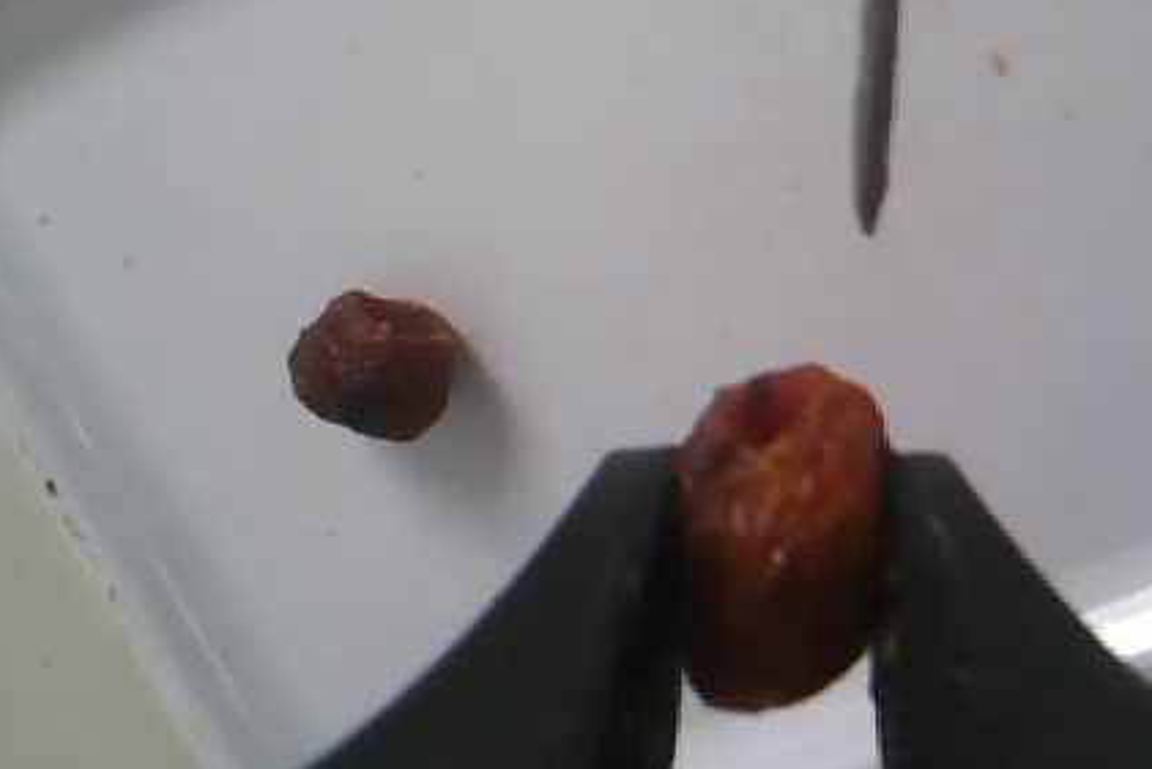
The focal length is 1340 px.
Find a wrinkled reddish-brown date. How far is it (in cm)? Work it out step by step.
Location: (783, 458)
Opposite edges: (778, 374), (791, 702)
Apparent span = sqrt((791 - 778)^2 + (702 - 374)^2) = 328 px
Physical span ≈ 2.7 cm
Distance from the camera = focal length * physical span / apparent span = 1340 * 2.7 / 328 = 11.0 cm
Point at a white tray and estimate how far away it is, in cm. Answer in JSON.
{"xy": [472, 25], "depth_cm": 22.5}
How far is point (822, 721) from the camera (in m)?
0.239
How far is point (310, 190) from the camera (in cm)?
23.3
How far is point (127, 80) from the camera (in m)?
0.234
